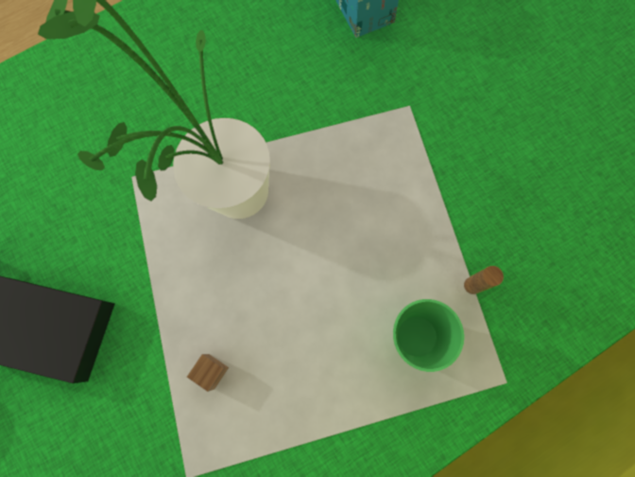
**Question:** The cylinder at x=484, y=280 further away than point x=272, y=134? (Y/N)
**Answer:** N

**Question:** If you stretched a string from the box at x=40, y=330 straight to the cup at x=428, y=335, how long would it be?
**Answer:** 46.7 cm

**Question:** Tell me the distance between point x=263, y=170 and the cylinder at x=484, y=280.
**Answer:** 27.7 cm

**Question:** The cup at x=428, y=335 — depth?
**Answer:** 55.5 cm

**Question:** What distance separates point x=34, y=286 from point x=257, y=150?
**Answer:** 32.0 cm

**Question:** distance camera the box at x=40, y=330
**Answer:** 55.0 cm

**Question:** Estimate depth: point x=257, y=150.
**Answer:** 52.1 cm

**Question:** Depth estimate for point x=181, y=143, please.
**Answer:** 52.7 cm

